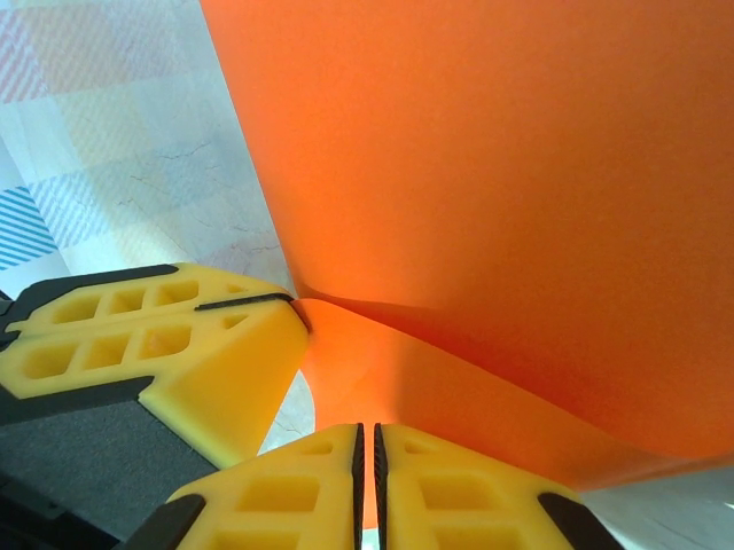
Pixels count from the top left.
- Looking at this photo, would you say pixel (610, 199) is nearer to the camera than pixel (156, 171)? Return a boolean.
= true
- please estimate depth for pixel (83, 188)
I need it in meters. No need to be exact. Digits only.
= 0.27
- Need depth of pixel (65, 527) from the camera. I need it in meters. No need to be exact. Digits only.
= 0.11
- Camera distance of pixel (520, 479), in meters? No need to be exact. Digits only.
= 0.07
